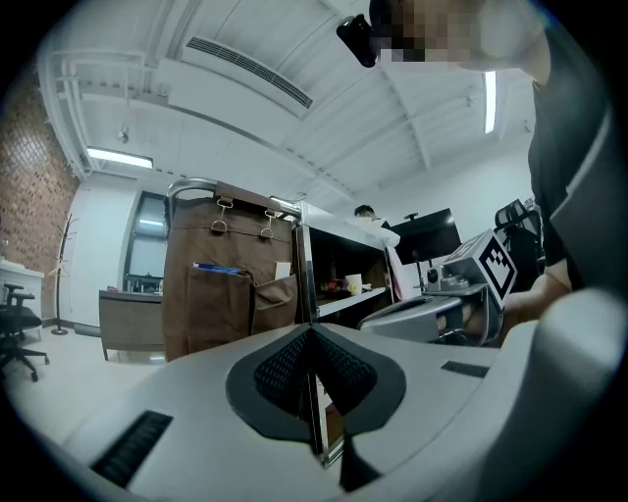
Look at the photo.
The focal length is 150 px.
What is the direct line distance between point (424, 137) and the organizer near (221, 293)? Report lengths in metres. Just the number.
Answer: 3.359
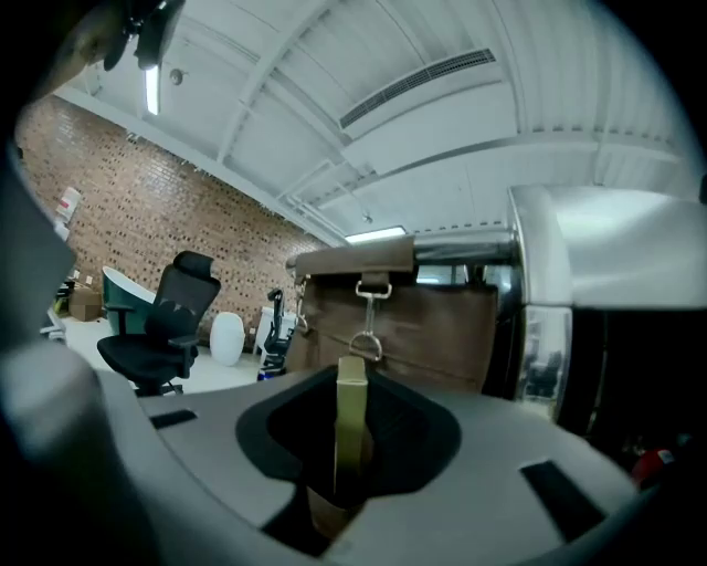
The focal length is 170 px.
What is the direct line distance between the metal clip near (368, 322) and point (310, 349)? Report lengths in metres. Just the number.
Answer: 0.104
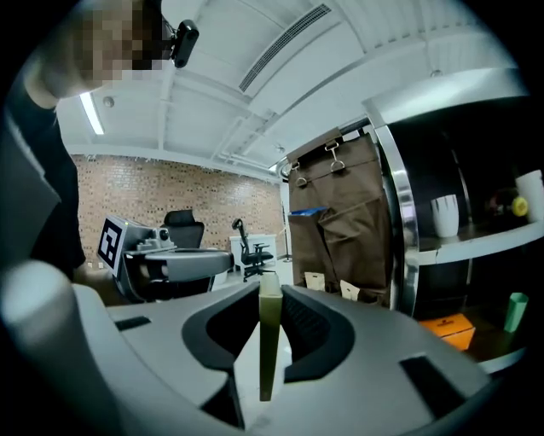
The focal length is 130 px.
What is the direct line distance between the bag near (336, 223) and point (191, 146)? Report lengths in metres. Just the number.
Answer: 3.329
